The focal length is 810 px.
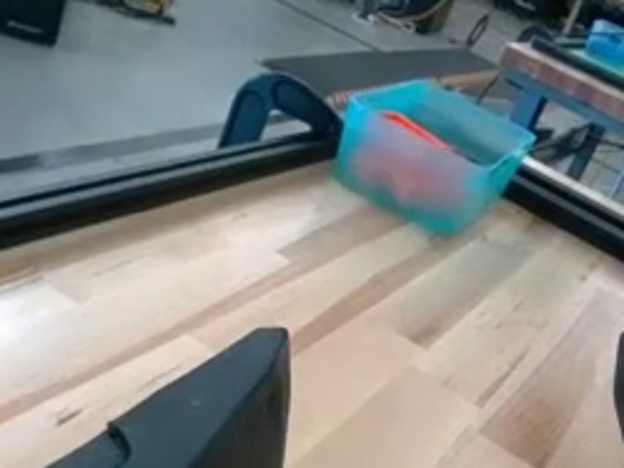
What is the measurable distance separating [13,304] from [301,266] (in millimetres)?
180

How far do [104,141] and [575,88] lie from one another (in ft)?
5.805

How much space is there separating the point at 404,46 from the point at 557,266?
4.601m

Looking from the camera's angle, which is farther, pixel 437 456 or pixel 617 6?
pixel 617 6

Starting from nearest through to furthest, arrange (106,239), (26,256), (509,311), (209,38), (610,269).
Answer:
(26,256) → (106,239) → (509,311) → (610,269) → (209,38)

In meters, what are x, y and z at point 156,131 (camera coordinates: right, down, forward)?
(-0.589, -0.397, 3.203)

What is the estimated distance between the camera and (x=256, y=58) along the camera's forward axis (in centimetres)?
457.7

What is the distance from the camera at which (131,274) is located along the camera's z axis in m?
0.439

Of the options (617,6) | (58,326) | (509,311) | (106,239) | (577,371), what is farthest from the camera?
(617,6)

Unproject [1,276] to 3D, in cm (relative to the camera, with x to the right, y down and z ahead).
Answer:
(-14.6, 2.0, 40.0)

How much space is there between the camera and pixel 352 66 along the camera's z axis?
469.4cm

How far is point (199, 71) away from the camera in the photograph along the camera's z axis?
401.0 cm

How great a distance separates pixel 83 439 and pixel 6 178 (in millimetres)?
2305

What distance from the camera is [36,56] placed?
135.76 inches

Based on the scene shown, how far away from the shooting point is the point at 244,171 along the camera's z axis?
0.594m

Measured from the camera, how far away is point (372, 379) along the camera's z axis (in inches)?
16.80

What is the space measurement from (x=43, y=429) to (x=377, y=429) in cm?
15.0

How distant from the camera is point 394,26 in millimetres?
5326

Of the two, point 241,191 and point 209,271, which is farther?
point 241,191

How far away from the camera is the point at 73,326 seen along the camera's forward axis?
38.3cm

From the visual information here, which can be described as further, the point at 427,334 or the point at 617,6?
the point at 617,6

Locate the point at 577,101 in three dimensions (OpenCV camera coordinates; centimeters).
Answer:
(59.4, -29.7, 176.0)

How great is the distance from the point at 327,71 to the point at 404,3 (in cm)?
97.4
